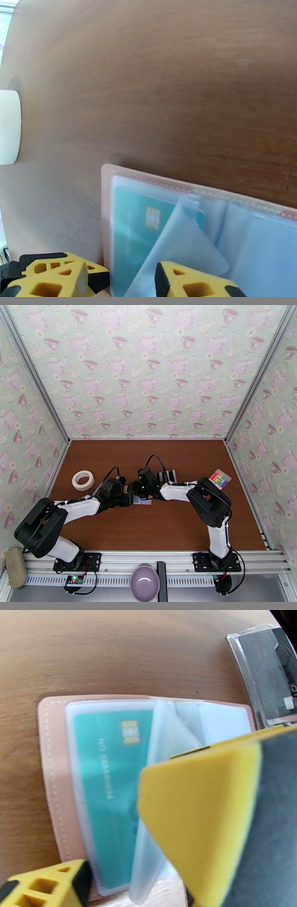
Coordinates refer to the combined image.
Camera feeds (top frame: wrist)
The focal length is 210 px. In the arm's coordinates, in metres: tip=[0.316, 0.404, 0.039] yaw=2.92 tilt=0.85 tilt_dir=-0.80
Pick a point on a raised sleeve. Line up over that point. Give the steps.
Raised sleeve: pixel (181, 238)
Spot straight below the gripper: (160, 248)
Offset right in the image ≈ 0.013 m
Offset up in the image ≈ 0.008 m
Image right, in the arm's axes = (cos(yaw), sin(yaw)) = (cos(2.92), sin(2.92)) = (-0.976, 0.220)
Image up, in the arm's axes = (-sin(yaw), cos(yaw)) = (-0.220, -0.976)
Move = offset right × image right + offset up × image up = 0.013 × (-0.976, 0.220) + 0.008 × (-0.220, -0.976) = (-0.014, -0.005) m
New position = tip + move = (0.316, 0.404) + (-0.014, -0.005) = (0.302, 0.399) m
Length of the move = √((-0.014)² + (-0.005)²) = 0.015 m
Already lined up (within 0.02 m)? 0.015 < 0.02, so yes
